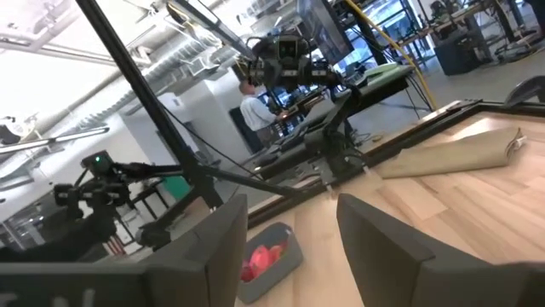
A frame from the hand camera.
Quick sanity check: the spot at column 204, row 223 more than 0.11 metres out from the camera? Write 1 for yes and 0 for no.
0
Quick sanity check: the spot at column 219, row 194 more than 2 metres out from the camera? Write 1 for yes and 0 for no.
0
Quick sanity check: the spot at column 214, row 87 more than 2.7 metres out from the camera? Write 1 for yes and 0 for no.
1
Quick sanity check: the spot at column 461, row 216 more than 0.8 metres out from the camera? Write 1 for yes and 0 for no.
0
Quick sanity check: the spot at column 19, row 208 more than 10 metres out from the camera? Write 1 for yes and 0 for no.
0
Quick sanity check: the spot at column 75, row 78 more than 2 metres out from the camera? Write 1 for yes and 0 for no.
1
Tell me how far into the scene the spot at column 458, row 16 sits, measured from the camera.
3.55 metres from the camera.
